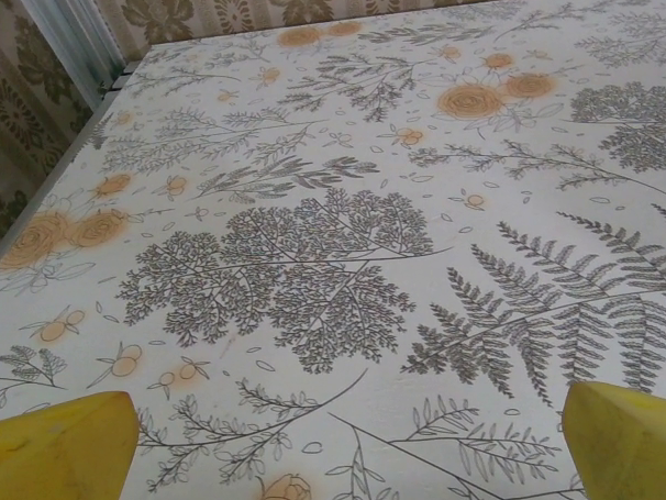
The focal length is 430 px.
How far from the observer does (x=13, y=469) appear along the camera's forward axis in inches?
2.49

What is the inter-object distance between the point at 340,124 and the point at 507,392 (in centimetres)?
19.4

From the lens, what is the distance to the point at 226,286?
8.13 inches

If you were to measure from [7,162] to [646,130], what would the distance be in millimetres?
449

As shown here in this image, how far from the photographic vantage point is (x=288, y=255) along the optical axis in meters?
0.213

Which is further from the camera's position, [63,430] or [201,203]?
[201,203]

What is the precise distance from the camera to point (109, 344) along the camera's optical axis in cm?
19.4

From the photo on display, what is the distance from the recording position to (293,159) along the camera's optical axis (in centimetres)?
26.4

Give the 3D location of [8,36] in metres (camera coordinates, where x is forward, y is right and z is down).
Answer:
(0.353, -0.266, -0.175)

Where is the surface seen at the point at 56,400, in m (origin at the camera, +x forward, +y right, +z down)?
(0.180, -0.116, 0.063)

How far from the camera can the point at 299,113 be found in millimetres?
298

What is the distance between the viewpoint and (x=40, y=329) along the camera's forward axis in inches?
8.13

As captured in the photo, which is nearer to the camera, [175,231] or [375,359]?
[375,359]

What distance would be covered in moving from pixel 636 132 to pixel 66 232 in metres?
0.331

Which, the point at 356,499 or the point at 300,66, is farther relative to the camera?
the point at 300,66

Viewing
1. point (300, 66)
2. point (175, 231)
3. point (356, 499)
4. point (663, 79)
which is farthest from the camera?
point (300, 66)

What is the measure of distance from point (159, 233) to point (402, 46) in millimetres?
238

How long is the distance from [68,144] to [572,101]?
0.424 meters

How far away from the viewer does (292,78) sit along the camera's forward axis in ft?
1.093

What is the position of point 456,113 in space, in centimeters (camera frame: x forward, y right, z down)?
(27.0, 7.8, -8.6)

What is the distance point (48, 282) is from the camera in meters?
0.226

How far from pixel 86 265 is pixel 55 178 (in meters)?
0.114

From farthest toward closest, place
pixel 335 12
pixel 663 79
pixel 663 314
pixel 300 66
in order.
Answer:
pixel 335 12
pixel 300 66
pixel 663 79
pixel 663 314
